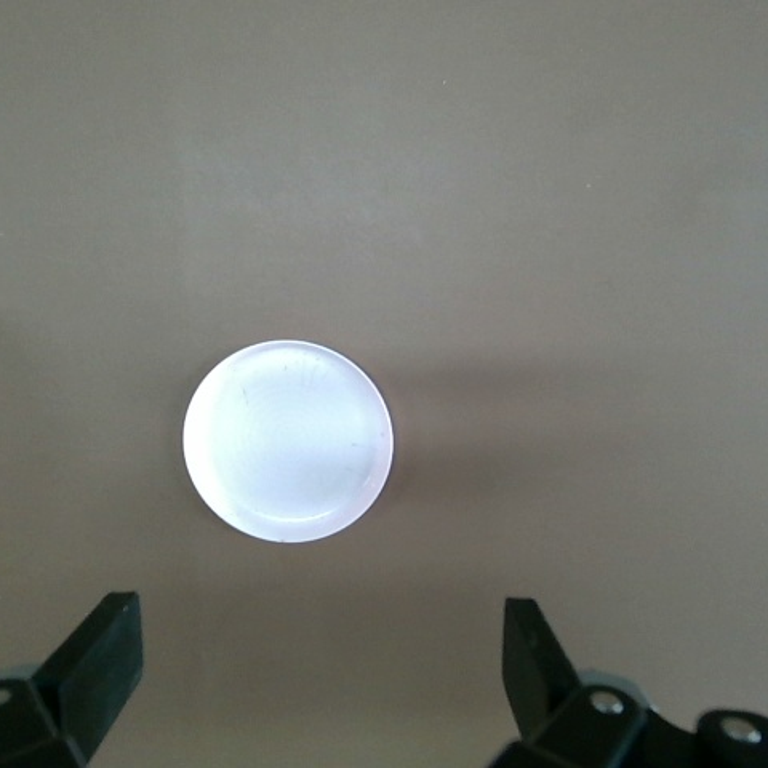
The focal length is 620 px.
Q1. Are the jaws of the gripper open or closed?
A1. They are open.

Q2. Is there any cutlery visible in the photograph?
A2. No, there is none.

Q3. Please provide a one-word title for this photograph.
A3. Disc

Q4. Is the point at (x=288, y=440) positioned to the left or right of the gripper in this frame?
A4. Left

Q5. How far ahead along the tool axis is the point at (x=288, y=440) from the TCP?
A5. About 39.7 cm

